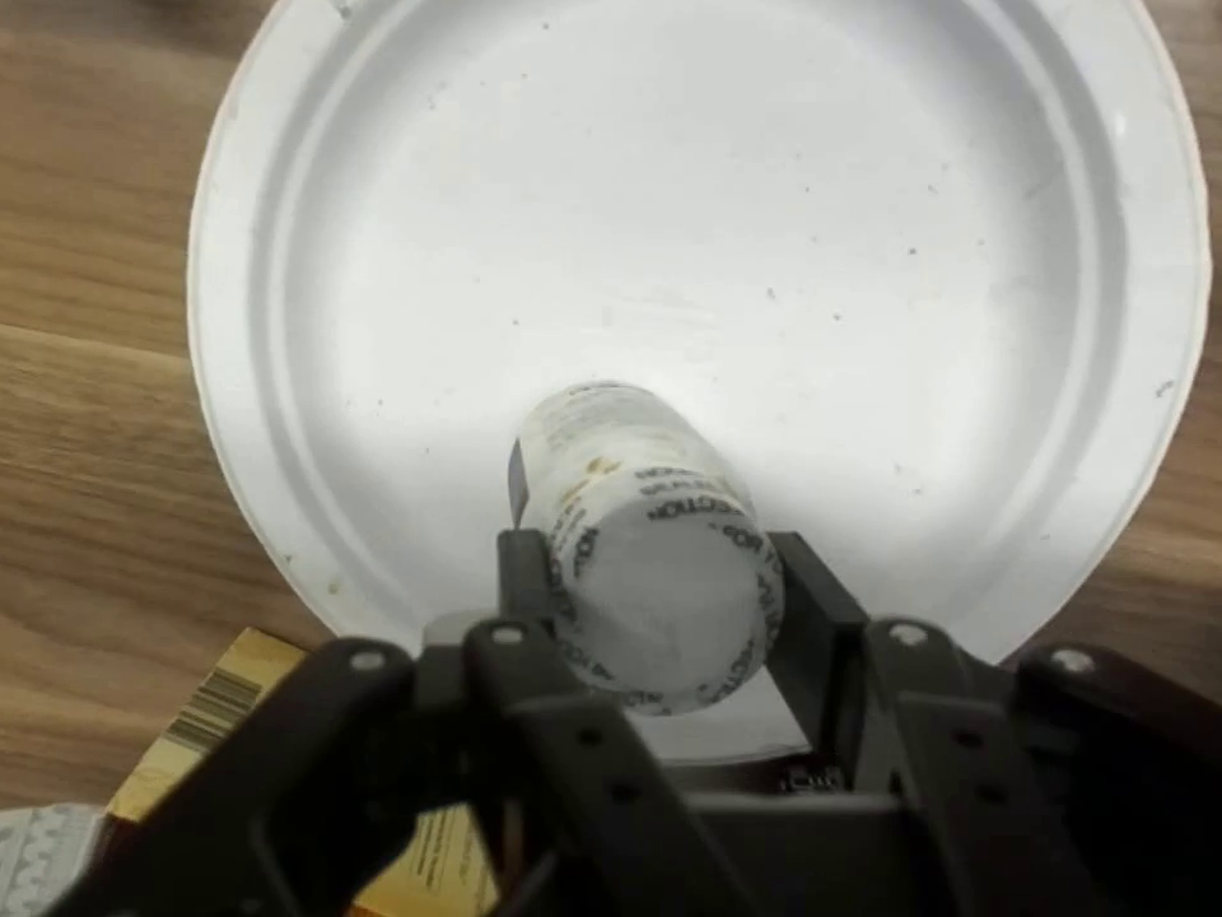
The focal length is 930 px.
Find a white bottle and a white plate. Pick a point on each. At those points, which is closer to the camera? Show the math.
White bottle: at (663, 558), depth: about 14.9 cm
White plate: at (821, 214), depth: about 21.4 cm
Comparison: 14.9 < 21.4
Answer: white bottle
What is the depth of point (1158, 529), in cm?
22.6
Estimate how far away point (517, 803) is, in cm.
10.2
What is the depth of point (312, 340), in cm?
22.8
